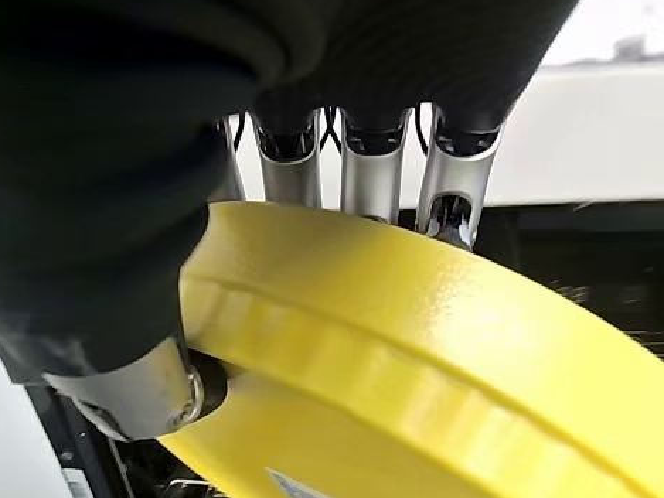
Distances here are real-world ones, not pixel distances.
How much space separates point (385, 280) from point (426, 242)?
0.45 inches

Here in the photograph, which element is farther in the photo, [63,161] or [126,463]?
[126,463]

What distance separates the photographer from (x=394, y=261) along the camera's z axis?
85 millimetres

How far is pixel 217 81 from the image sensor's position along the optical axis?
50 millimetres

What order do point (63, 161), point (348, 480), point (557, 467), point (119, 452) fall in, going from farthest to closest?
point (119, 452) → point (348, 480) → point (557, 467) → point (63, 161)

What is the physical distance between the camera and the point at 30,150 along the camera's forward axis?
40 mm

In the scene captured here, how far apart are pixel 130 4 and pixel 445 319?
62mm

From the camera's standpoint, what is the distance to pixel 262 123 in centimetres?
10.5

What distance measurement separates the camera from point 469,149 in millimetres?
111

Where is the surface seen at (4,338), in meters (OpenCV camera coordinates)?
(-0.039, 0.011, 0.052)

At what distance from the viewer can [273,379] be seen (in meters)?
0.084

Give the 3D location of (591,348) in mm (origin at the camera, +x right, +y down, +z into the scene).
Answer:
(46, 18, 78)

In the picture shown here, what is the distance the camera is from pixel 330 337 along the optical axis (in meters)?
0.081

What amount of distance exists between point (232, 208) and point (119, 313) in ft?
0.168

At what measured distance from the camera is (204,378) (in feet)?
0.300

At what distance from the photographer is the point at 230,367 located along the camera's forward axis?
91 millimetres

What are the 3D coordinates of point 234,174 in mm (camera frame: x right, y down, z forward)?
(-31, -23, 143)

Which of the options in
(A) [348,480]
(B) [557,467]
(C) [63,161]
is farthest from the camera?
(A) [348,480]

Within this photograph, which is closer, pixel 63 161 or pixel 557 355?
pixel 63 161

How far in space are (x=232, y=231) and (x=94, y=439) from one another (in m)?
0.242

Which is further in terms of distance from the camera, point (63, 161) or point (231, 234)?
point (231, 234)
